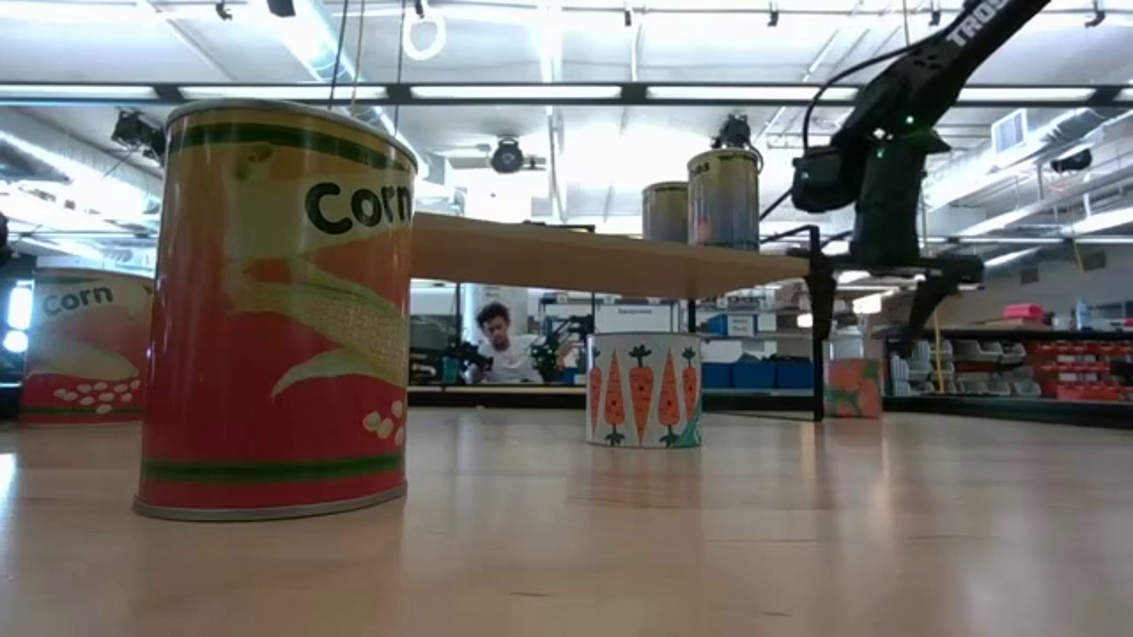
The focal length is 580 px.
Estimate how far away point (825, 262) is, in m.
0.625
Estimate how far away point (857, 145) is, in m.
0.622
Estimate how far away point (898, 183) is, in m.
0.572
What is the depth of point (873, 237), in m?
0.579
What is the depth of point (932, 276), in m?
0.555
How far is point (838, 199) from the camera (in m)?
0.636
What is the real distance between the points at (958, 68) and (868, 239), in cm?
17.6
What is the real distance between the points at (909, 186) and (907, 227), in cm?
4.0
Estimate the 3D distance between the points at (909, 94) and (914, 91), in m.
0.005
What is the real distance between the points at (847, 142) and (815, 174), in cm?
4.5
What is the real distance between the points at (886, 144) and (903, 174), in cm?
3.6
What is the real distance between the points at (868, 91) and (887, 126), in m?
0.041
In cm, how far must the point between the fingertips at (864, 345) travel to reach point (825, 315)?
4.9
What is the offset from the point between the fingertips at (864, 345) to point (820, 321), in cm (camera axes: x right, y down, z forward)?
-3.8, -2.6, 1.8
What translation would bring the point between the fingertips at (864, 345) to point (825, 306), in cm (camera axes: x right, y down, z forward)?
-3.2, -4.1, 2.0
